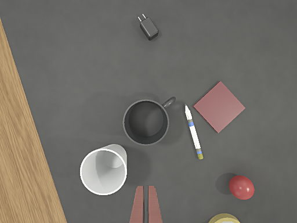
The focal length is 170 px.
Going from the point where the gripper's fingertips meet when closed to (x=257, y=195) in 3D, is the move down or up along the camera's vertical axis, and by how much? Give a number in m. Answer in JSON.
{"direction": "down", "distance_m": 0.168}

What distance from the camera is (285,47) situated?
42.8cm

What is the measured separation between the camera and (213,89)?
0.423 meters

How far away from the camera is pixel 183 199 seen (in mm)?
434

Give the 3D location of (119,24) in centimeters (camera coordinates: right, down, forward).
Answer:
(-7.1, -21.7, 42.5)

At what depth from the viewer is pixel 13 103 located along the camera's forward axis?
1256mm

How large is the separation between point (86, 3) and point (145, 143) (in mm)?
373

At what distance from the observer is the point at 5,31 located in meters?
0.425

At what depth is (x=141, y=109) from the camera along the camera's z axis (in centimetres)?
42.6

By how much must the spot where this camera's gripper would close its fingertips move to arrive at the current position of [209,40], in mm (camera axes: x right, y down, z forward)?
(153, -223, 325)

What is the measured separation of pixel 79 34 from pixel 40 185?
4.213 ft

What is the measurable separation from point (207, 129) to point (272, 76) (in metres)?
0.211

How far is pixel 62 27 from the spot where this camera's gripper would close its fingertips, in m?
0.462

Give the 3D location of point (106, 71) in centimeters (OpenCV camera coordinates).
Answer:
(-10.5, -10.1, 42.7)

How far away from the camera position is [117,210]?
434 millimetres

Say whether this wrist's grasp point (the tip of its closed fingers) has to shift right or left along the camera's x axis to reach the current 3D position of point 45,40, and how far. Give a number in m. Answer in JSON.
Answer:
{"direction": "left", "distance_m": 0.255}

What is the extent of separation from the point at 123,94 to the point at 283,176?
45.6cm

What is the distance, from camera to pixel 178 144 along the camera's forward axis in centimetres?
43.2

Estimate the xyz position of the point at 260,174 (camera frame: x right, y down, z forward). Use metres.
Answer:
(0.285, 0.160, 0.434)

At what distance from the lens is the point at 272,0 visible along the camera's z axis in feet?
1.398

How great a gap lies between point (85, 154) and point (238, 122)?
39.4 centimetres

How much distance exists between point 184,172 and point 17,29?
1.801 feet
